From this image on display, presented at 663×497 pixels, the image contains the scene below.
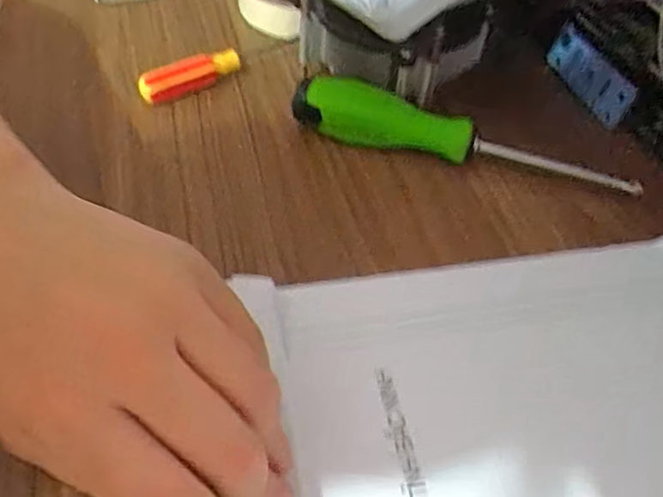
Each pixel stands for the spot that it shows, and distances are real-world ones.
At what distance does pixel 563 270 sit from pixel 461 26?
0.13 m

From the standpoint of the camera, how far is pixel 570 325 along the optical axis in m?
0.26

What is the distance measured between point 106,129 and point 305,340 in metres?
0.16

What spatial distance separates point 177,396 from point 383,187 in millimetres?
177

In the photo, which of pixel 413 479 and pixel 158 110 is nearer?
pixel 413 479

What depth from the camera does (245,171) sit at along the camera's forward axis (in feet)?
1.03

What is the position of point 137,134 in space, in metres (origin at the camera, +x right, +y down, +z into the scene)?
(-0.101, -0.059, 0.318)

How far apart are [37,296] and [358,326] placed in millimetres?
124

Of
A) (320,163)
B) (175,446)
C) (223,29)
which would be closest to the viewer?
(175,446)

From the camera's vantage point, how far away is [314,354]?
0.785 ft

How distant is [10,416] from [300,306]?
115 mm

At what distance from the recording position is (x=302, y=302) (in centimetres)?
25.1

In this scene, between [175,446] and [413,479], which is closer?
[175,446]

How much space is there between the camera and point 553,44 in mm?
370

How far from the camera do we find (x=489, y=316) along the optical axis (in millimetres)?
258

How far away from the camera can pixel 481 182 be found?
30.7 centimetres

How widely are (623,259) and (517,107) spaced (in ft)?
0.51

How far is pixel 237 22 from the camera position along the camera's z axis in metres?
0.41

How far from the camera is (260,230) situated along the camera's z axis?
0.29m

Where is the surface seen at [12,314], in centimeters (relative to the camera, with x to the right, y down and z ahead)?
(-8.5, 1.8, 16.4)

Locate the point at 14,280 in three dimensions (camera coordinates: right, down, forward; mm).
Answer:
(-88, 9, 169)

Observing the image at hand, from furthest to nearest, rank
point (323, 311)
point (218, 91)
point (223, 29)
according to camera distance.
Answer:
point (223, 29), point (218, 91), point (323, 311)

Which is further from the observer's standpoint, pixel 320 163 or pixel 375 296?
pixel 320 163
